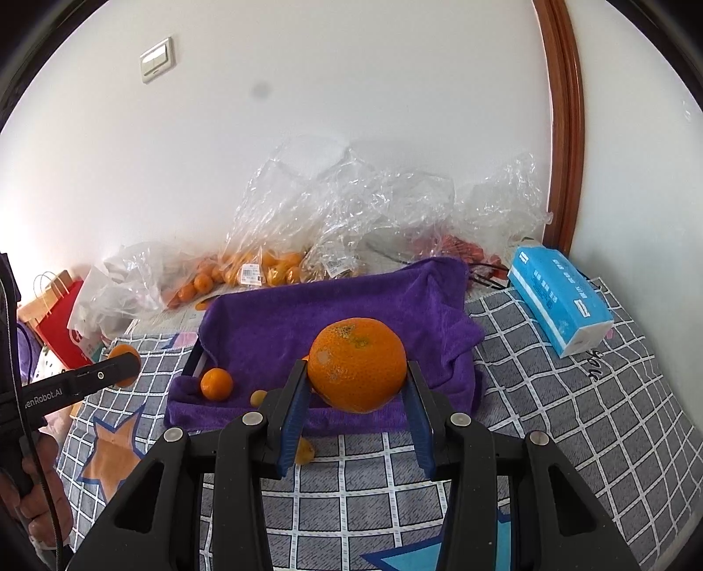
<question>I'm curious how wide the bigger orange is.</question>
<answer>4.0 cm</answer>
<question>camera to the bigger orange distance pls</question>
<answer>9.9 cm</answer>
<question>How far back from the lens is the blue tissue pack?</question>
<answer>24.5 cm</answer>
